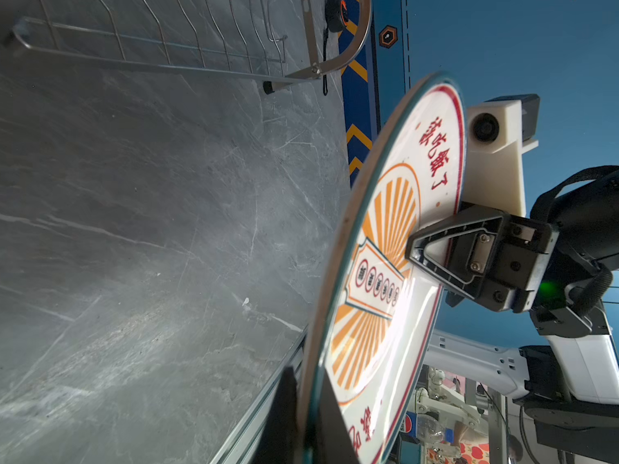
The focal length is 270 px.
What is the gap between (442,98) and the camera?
129 mm

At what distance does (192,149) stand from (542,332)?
1.281 ft

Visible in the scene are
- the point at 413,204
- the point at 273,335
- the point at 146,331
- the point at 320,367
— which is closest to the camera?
the point at 320,367

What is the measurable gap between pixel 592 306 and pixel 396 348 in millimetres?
206

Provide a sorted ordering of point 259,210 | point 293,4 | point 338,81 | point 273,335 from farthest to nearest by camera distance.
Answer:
point 338,81, point 293,4, point 273,335, point 259,210

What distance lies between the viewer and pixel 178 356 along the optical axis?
257 mm

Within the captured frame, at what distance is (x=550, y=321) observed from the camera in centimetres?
27.4

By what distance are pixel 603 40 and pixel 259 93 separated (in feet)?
2.25

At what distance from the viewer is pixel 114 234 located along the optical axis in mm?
206

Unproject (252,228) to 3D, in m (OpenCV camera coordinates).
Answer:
(-0.075, -0.004, 0.355)

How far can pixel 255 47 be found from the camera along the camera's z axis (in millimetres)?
359

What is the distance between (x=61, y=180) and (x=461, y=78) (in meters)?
0.75

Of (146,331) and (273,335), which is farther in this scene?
(273,335)

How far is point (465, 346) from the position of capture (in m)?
0.47

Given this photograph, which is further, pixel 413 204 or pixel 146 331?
pixel 146 331

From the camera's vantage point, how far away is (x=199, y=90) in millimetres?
276

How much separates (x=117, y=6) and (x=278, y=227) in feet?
0.92

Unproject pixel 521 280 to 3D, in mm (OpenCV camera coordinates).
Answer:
(154, 33, 204)

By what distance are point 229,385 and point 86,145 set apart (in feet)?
0.87

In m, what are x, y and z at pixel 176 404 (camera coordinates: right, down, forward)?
(-0.124, 0.149, 0.256)

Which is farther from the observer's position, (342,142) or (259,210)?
(342,142)

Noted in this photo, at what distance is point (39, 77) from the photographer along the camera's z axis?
0.17 meters

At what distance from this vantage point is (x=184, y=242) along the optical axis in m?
0.26
